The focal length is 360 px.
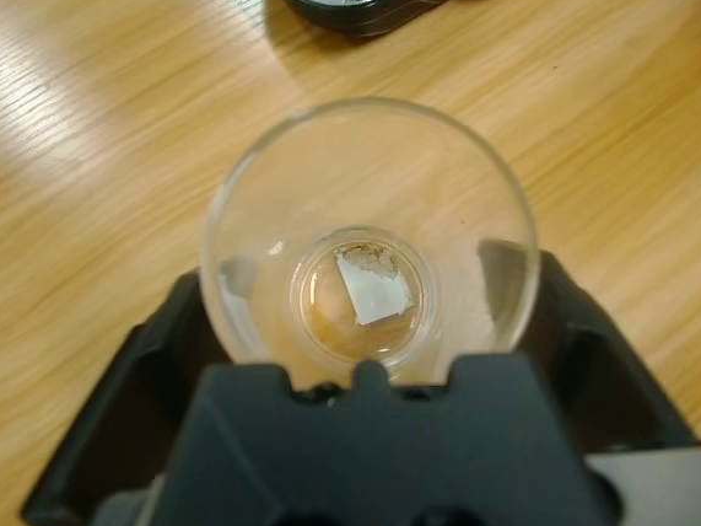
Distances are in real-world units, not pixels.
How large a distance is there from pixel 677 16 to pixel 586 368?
9.25 inches

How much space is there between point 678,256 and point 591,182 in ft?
0.170

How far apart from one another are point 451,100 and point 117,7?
0.171 meters

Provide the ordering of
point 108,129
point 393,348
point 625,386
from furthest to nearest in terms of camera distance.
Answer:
point 108,129
point 393,348
point 625,386

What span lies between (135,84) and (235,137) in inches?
2.15

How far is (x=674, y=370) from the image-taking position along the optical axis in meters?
0.151

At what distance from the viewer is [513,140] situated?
175 mm

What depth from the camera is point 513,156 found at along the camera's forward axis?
0.569ft

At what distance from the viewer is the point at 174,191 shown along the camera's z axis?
0.546ft

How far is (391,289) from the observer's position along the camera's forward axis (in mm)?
144

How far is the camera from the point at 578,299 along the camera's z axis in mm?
83

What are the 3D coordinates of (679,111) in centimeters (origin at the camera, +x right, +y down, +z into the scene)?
(16.6, -7.7, 18.1)

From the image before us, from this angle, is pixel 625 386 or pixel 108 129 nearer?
pixel 625 386

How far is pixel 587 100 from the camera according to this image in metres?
0.181

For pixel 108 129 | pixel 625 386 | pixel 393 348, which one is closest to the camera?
pixel 625 386

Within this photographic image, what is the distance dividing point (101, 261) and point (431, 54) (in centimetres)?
18.0

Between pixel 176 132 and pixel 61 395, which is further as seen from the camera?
pixel 176 132

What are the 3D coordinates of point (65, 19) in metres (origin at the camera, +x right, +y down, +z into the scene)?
(-0.141, -0.121, 0.186)

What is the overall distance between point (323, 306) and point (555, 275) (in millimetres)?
84

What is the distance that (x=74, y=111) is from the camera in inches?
6.88

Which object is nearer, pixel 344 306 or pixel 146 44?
pixel 344 306

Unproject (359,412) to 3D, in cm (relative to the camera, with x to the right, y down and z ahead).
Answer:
(0.1, 2.1, 5.0)

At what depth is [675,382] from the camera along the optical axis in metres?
0.150
